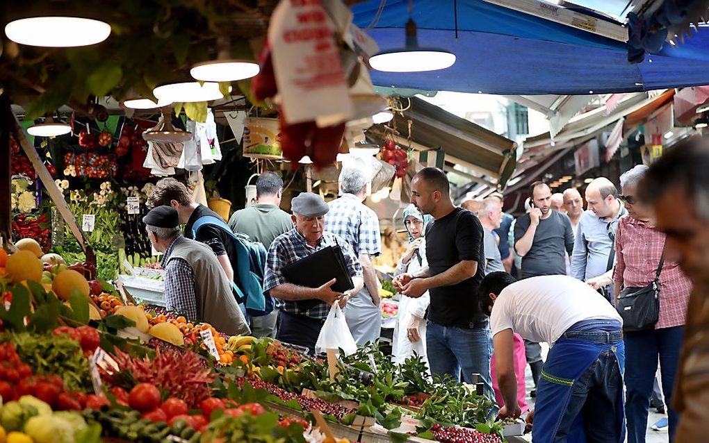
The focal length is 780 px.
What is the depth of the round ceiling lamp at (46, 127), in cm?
690.2
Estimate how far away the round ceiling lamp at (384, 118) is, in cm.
725.4
